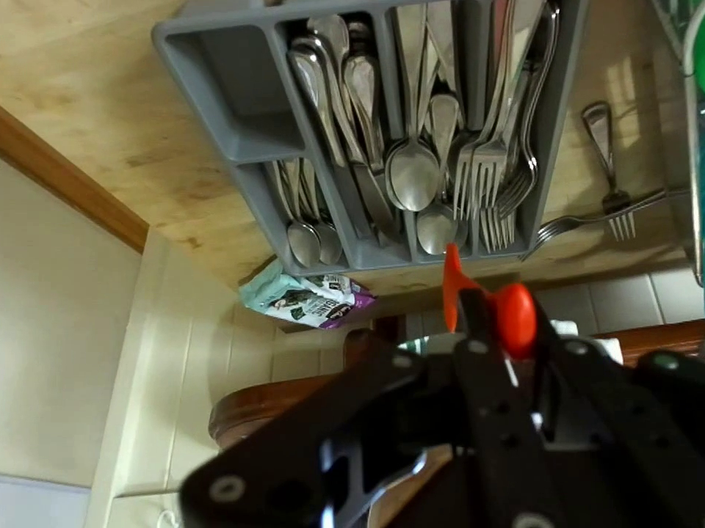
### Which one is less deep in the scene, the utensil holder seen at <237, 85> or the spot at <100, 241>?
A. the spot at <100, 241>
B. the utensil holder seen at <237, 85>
B. the utensil holder seen at <237, 85>

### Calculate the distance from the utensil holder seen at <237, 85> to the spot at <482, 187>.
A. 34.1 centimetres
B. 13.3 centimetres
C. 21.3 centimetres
C. 21.3 centimetres

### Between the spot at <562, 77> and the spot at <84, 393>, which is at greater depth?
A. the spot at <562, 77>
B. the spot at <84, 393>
B. the spot at <84, 393>

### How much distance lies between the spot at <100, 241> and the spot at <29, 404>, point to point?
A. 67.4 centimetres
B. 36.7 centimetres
A. 67.4 centimetres

